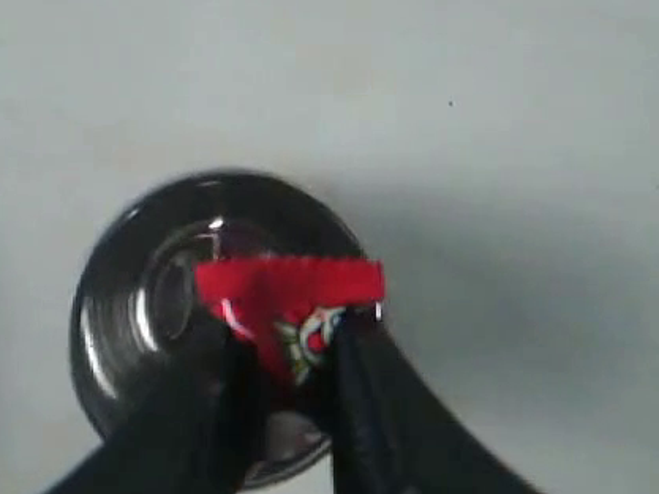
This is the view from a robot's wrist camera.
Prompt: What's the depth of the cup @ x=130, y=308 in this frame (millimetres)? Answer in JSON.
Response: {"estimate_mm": 158}

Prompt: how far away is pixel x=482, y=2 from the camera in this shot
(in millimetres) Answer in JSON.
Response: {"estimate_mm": 250}

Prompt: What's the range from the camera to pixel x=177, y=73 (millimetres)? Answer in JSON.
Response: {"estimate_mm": 236}

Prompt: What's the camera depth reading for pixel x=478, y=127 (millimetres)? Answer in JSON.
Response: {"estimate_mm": 251}

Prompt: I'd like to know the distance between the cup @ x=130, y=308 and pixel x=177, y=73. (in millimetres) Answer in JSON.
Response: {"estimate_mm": 102}

